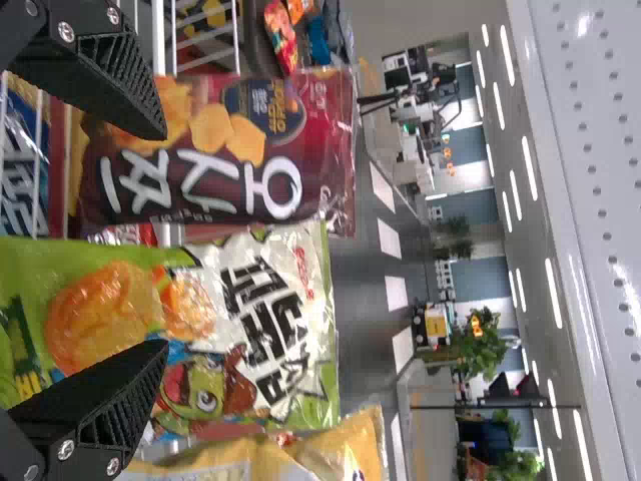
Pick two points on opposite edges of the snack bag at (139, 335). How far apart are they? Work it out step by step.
Actual size ≈ 21.0 cm
Endpoints: (8, 342), (332, 325)
Size in the image = √((332 − 8)² + (342 − 325)²) = 324 px
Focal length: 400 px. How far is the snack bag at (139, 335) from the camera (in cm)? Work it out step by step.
Depth = focal length × actual size ÷ size in the image = 400 × 21.0 ÷ 324 = 25.9 cm
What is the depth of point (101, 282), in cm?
24.9
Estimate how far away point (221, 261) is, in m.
0.284
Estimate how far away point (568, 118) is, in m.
0.278
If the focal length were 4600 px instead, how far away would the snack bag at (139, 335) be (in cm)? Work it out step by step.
Depth = focal length × actual size ÷ size in the image = 4600 × 21.0 ÷ 324 = 298.1 cm
